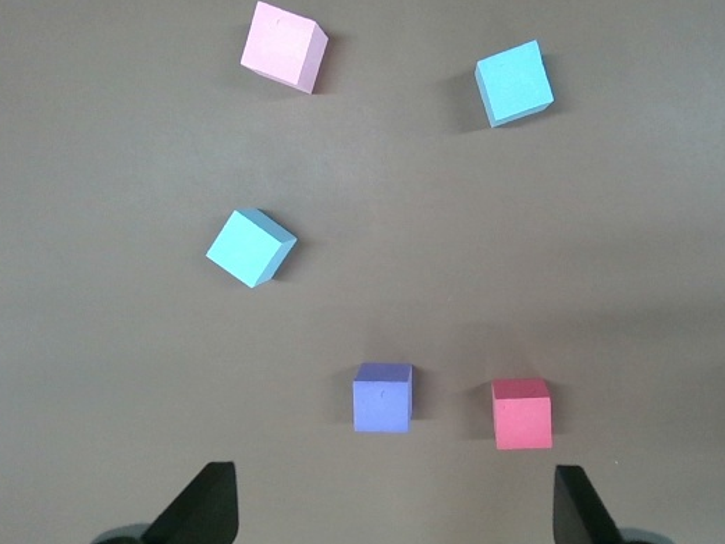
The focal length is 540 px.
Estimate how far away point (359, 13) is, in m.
0.573
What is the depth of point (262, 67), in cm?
53.2
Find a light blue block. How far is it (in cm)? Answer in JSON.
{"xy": [249, 248], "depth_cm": 56.5}
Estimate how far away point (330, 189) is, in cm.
61.0
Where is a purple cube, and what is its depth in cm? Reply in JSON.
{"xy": [383, 384], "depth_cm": 58.9}
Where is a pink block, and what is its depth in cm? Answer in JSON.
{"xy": [287, 43], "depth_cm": 52.6}
